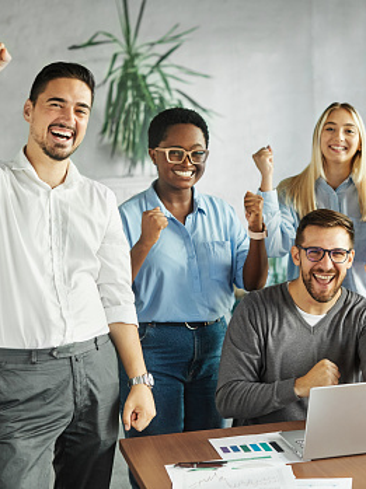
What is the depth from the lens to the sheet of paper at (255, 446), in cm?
204.5
